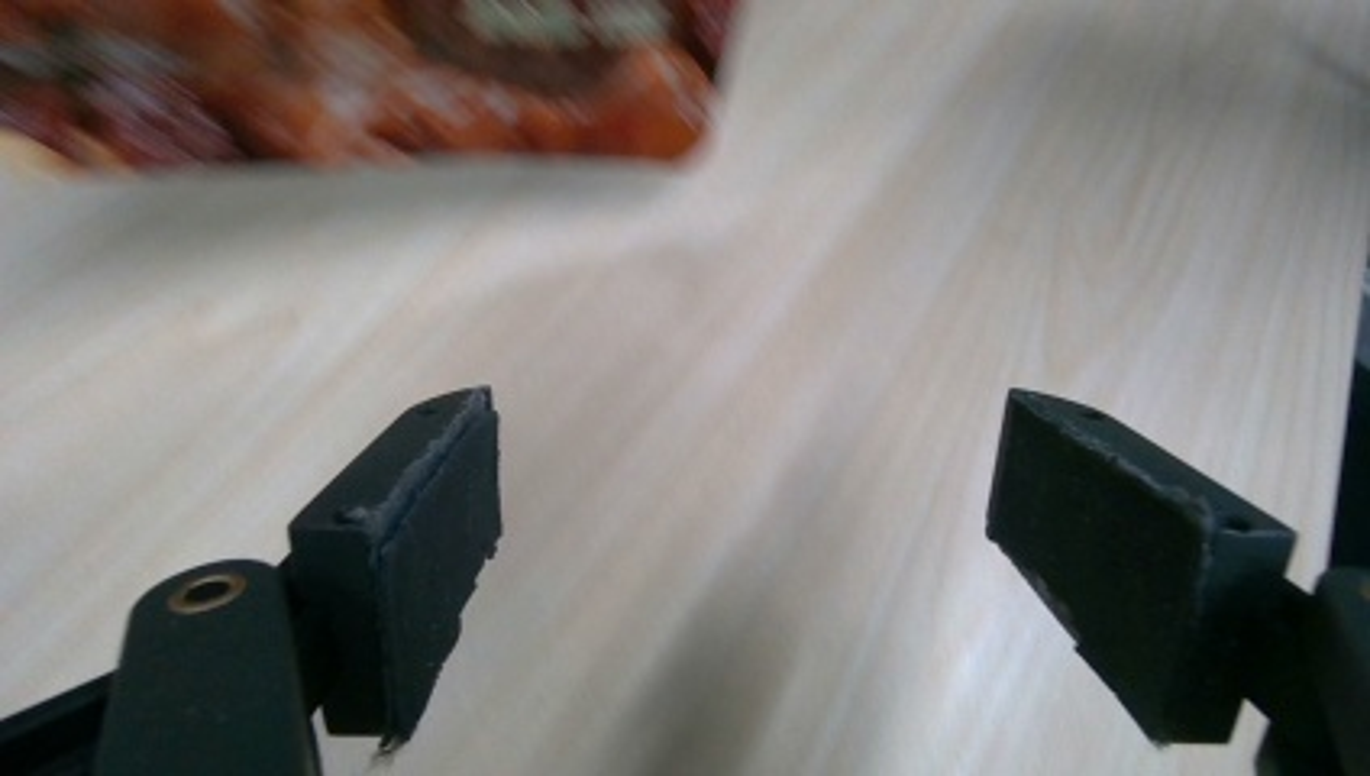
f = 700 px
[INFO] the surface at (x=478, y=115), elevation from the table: 30 mm
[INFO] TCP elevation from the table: 47 mm
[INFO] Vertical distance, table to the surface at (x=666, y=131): 23 mm
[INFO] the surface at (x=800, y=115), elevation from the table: 0 mm
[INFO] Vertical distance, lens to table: 149 mm
